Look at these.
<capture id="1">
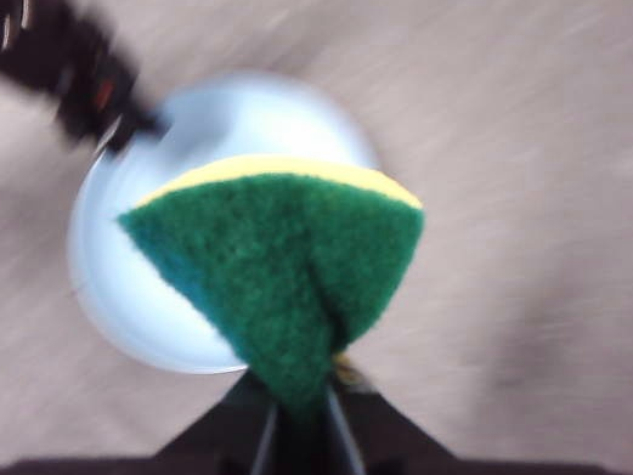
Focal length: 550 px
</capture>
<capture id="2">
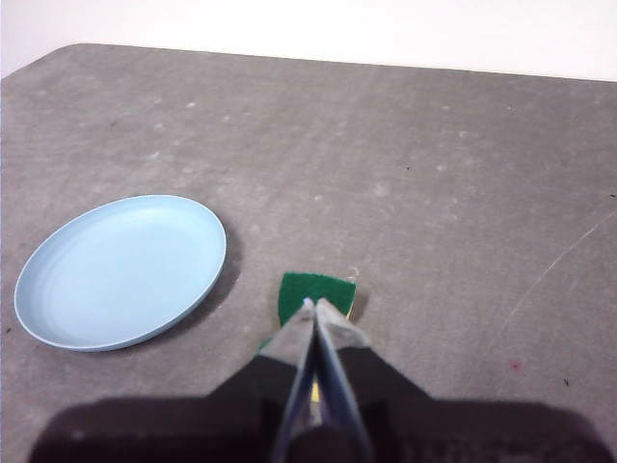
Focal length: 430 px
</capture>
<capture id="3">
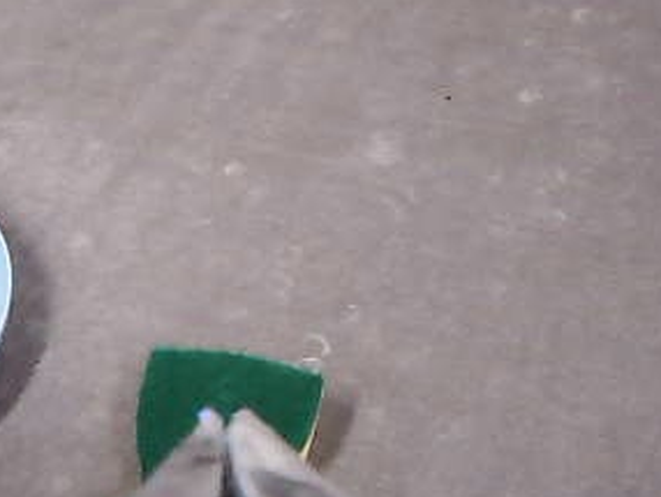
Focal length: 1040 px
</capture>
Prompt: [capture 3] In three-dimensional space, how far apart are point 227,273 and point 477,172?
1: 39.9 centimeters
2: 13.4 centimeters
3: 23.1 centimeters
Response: 2

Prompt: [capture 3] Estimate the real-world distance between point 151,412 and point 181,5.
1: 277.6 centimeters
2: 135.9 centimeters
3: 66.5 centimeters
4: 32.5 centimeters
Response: 4

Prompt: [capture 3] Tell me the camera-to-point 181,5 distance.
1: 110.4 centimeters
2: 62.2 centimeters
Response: 2

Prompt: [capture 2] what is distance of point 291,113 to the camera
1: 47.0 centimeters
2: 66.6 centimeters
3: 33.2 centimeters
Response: 2

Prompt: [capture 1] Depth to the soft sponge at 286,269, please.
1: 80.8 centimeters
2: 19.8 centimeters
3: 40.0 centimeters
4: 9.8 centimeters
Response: 4

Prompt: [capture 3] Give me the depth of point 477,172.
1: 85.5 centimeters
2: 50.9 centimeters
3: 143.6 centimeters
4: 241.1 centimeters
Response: 2

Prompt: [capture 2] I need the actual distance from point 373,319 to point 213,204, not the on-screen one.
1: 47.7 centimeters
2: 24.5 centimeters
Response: 2

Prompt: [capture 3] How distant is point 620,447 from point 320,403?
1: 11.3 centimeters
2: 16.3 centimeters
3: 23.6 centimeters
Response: 1

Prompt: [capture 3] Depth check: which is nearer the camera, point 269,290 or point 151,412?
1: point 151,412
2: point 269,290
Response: 1

